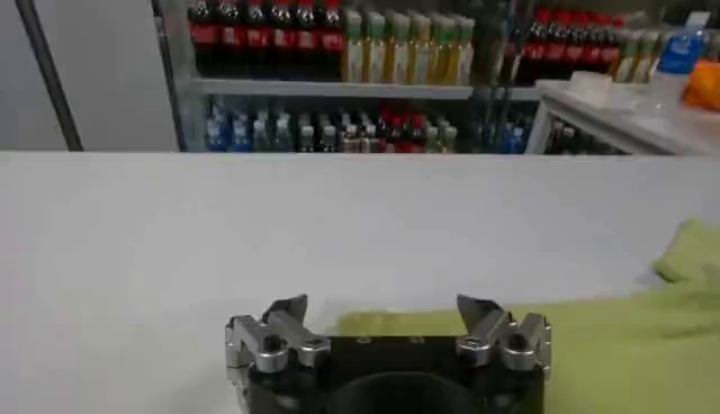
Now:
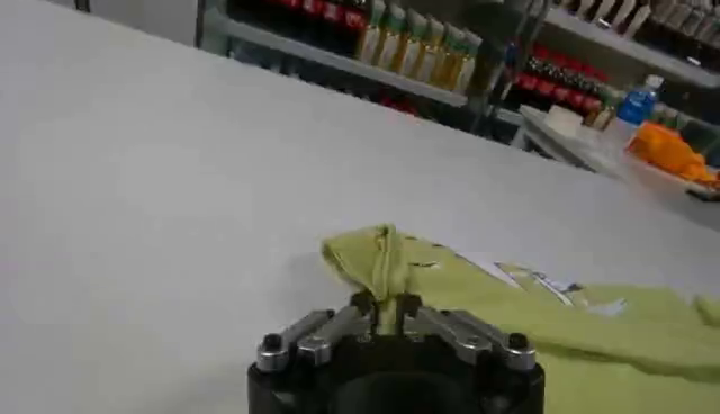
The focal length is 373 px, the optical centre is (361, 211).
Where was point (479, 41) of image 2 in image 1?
[472, 22]
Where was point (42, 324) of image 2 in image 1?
out of view
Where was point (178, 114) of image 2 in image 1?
[160, 305]
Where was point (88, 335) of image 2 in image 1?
out of view
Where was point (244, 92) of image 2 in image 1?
[237, 218]
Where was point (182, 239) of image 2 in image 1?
out of view
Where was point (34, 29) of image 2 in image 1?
out of view
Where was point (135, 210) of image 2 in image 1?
out of view
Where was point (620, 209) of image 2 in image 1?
out of view
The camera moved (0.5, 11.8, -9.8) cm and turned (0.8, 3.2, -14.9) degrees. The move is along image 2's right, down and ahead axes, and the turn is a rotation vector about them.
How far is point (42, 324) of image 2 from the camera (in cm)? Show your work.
Match in image 1: out of view, so can't triangulate
Depth ≈ 15.4 cm
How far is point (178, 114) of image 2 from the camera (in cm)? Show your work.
Match in image 1: (160, 305)
Lens distortion: small
Corrected for the turn = (160, 305) rotated by (-0.8, -3.2, 14.9) degrees = (113, 254)
Shift in y = 254 - 114 = 140 px
Pixels from centre = 254 - 211 = 43 px
Depth = (focal length × move down - pixels from centre × move ahead) / shift = (373 × 11.8 - 43 × (-9.8)) / 140 = (4401.4 - (-421.4)) / 140 = 4822.8 / 140 = 34.4 cm
